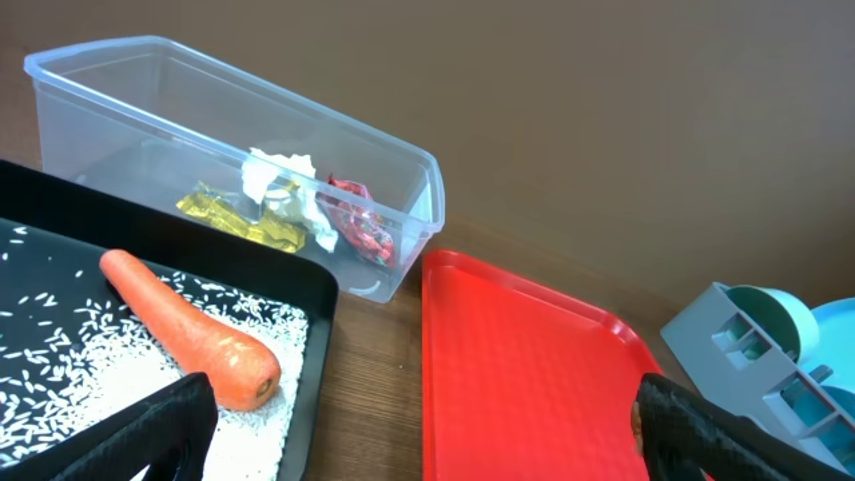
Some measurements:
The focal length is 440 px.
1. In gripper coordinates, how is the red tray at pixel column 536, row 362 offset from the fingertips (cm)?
You'd move 10.6 cm right, 22.1 cm down and 25.8 cm forward.
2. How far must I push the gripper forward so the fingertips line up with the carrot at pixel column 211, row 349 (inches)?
4.7 in more.
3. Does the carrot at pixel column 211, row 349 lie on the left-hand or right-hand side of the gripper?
Left, no doubt.
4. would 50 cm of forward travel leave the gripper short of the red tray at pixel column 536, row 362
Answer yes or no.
no
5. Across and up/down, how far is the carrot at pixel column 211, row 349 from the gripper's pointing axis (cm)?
The sideways and vertical offset from the gripper's axis to the carrot at pixel column 211, row 349 is 12.1 cm left and 8.8 cm down.
